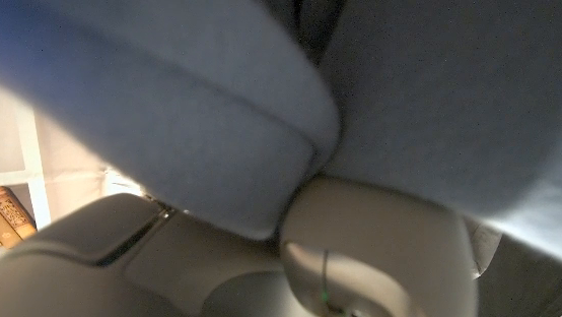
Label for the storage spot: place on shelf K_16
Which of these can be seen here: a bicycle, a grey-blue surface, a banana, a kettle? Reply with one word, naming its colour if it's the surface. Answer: Grey-blue
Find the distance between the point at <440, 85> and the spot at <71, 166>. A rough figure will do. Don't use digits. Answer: twenty inches
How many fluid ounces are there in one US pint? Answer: 16 US fluid ounces
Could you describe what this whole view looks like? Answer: A large, blurry grey-blue surface fills the upper part of the view, very close to the camera. Smooth beige parts, probably the gripper's own, sit along the bottom. At the left edge there is a brightly lit, pale background with something brown and patterned in it.
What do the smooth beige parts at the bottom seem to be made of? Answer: They seem to be made of plastic.
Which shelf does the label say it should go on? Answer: It should go on shelf K_16.
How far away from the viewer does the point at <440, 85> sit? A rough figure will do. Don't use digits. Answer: two inches
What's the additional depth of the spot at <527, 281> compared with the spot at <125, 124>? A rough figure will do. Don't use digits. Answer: sixty-two inches
